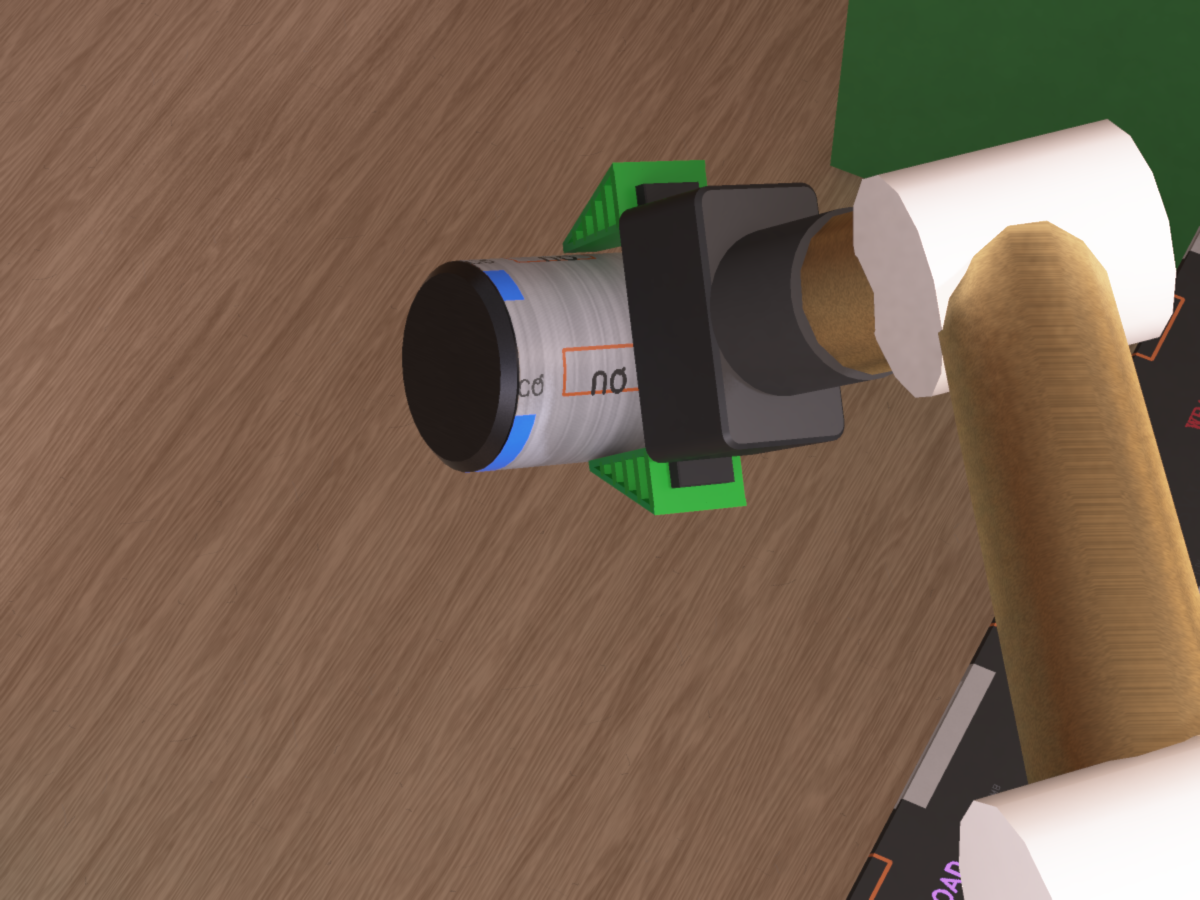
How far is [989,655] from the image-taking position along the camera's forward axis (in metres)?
1.43

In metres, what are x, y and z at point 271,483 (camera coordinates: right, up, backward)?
(-0.266, -0.027, -2.657)

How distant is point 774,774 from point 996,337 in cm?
161.6

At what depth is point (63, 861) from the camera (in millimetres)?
2434

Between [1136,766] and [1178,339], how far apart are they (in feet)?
2.72

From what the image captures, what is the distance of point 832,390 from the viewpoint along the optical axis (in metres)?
1.09

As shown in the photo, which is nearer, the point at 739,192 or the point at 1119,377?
the point at 1119,377

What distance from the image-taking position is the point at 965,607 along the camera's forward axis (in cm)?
259.7

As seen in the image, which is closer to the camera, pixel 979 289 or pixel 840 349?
pixel 979 289

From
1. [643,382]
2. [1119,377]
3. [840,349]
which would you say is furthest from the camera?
[643,382]

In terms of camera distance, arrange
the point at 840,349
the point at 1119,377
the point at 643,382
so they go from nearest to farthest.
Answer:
the point at 1119,377, the point at 840,349, the point at 643,382

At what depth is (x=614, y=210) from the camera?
1125 mm

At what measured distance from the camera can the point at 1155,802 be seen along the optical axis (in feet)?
2.39

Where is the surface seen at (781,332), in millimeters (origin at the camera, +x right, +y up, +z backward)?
(57, 37, -1031)

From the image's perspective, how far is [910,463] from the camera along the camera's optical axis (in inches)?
105.71

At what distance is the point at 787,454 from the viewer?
105.82 inches

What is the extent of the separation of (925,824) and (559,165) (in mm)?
1567

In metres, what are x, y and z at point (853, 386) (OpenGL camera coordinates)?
(0.211, 0.053, -2.734)

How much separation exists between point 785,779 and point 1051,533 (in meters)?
1.68

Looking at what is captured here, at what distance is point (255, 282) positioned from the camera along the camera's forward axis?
2.79 metres

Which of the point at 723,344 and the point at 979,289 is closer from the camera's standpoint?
the point at 979,289

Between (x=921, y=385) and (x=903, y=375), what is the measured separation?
1.5 centimetres

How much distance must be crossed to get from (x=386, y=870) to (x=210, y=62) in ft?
2.82
